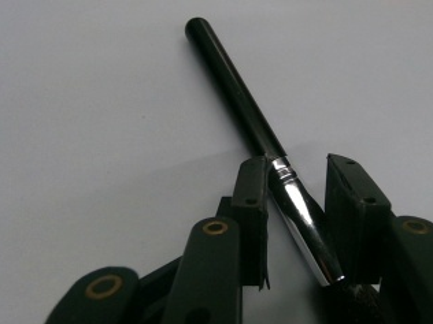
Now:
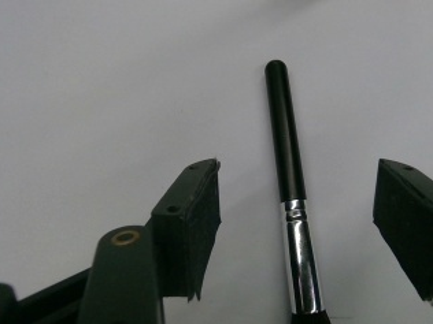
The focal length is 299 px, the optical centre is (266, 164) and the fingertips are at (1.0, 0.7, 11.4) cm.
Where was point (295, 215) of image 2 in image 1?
[284, 175]
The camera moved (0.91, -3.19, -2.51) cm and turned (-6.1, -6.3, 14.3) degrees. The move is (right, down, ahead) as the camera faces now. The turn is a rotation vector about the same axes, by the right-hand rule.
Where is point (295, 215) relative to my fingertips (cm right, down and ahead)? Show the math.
Same point in image 1: (284, 175)
Lens distortion: small
Without the rotation = (284, 175) rotated by (6.1, 6.3, -14.3) degrees = (315, 134)
Disparity in y = 134 - 215 = -81 px
Pixels from centre = 134 - 164 = -30 px
Depth = (focal length * move down - pixels from centre * move ahead) / disparity = (299 * (-3.19) - (-30) * (-2.51)) / (-81) = (-953.81 - 75.3) / (-81) = -1029.11 / (-81) = 12.7 cm
Right of the camera = (x - centre x) * depth / focal length = (295 - 266) * 12.7 / 299 = 1.2 cm
Down from the camera = (y - centre y) * depth / focal length = (215 - 164) * 12.7 / 299 = 2.2 cm
From the fingertips = (right, down, depth) - fingertips = (1.2, 2.2, 12.7) - (1.0, 0.7, 11.4) = (0.2, 1.5, 1.3) cm
If I closed now, would that point be between the fingertips? maybe
